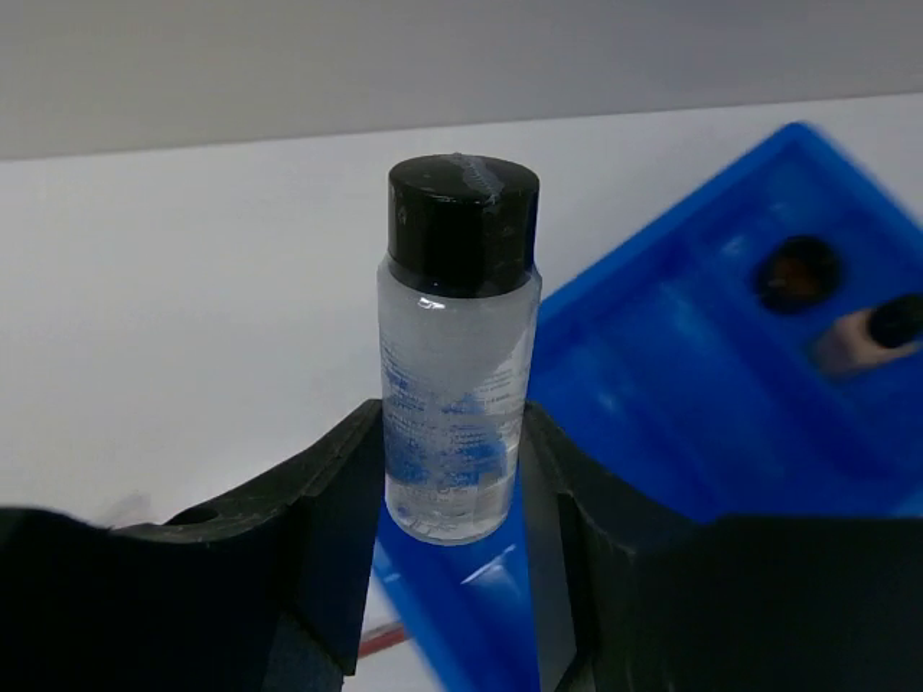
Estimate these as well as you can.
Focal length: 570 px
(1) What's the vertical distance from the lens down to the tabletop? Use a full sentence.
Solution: The lens's height over the tabletop is 384mm.
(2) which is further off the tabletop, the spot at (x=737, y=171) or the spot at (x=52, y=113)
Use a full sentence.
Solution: The one that's higher is the spot at (x=737, y=171).
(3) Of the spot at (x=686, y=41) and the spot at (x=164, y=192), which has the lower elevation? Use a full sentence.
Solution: Of the spot at (x=686, y=41) and the spot at (x=164, y=192), the spot at (x=164, y=192) is lower.
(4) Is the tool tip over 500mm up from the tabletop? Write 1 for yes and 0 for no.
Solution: 0.
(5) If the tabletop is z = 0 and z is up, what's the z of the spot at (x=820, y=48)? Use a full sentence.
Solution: Measured up from the tabletop, the spot at (x=820, y=48) is at 51mm.
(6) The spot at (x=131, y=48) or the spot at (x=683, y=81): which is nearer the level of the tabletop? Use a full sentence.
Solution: The one that's lower is the spot at (x=683, y=81).
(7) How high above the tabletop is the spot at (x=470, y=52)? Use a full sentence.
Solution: Measured up from the tabletop, the spot at (x=470, y=52) is at 70mm.
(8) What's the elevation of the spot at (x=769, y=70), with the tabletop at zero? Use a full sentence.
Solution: Measured up from the tabletop, the spot at (x=769, y=70) is at 34mm.
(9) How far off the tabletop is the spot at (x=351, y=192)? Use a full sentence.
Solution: The spot at (x=351, y=192) is 0mm above the tabletop.
